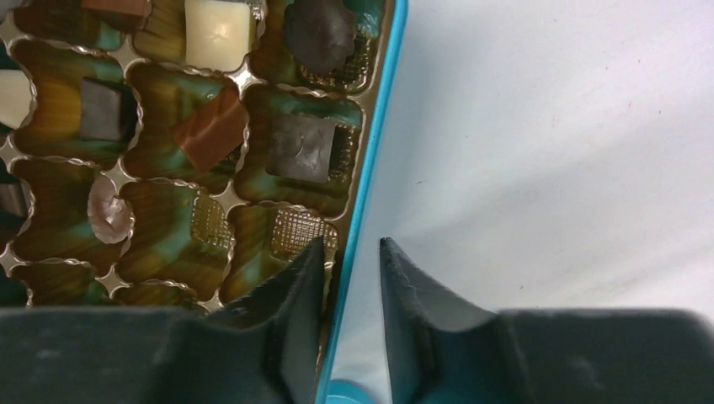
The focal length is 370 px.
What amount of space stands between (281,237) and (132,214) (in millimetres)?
65

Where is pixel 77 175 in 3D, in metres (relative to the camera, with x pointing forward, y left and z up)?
(0.156, 0.120, 0.012)

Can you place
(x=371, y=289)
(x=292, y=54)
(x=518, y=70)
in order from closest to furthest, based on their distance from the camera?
(x=292, y=54), (x=518, y=70), (x=371, y=289)

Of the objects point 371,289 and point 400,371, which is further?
point 371,289

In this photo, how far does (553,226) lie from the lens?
0.173m

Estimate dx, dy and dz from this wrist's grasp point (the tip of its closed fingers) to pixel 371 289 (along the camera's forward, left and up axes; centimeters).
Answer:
(3.7, -1.0, -2.7)

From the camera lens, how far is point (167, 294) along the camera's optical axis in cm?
14.8

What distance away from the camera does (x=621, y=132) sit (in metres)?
0.163

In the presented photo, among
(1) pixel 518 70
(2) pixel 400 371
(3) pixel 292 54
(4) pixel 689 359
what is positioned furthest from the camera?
(1) pixel 518 70

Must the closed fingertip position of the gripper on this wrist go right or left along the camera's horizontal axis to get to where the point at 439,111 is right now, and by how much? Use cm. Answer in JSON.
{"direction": "right", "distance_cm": 4.1}

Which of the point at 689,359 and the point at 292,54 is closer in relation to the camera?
the point at 689,359

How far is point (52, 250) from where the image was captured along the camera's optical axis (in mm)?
152

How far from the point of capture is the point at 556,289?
0.179 metres

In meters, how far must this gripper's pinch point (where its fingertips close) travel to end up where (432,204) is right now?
0.050

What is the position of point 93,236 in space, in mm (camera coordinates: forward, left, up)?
(161, 117, -15)

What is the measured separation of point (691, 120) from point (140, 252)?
24.7cm

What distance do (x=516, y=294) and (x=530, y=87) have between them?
0.099m

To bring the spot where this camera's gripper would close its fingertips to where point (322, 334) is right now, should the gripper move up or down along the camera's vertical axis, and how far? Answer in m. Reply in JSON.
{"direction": "down", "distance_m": 0.025}

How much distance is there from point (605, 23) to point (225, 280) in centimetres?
19.2

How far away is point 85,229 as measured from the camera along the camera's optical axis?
0.530 feet

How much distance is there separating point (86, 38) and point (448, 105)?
154 mm

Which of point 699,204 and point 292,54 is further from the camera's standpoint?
point 699,204

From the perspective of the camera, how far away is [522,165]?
169 millimetres

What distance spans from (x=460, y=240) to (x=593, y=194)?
6.4cm

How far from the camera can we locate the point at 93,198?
0.520 feet

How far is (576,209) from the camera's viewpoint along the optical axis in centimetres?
17.1

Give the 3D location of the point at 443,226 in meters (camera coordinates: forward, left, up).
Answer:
(0.178, -0.043, -0.011)
